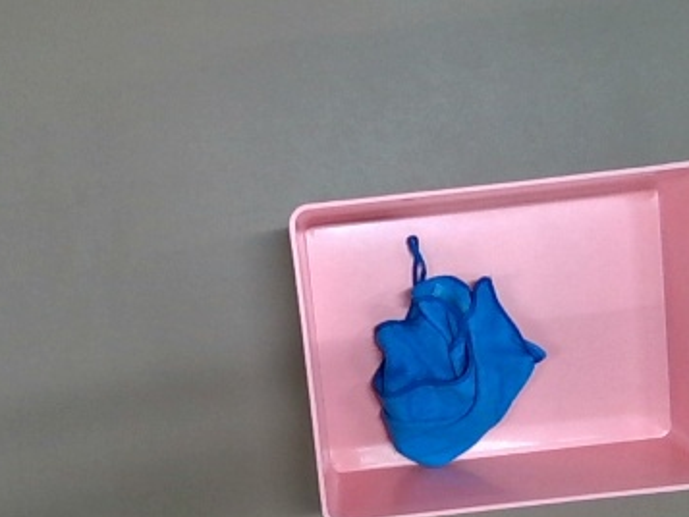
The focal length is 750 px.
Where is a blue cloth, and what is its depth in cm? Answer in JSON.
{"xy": [456, 357], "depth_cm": 61.1}
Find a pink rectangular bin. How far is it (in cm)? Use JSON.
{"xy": [616, 265], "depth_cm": 63.0}
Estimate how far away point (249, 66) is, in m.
0.613
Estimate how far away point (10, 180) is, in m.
0.629
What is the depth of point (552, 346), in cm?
64.1
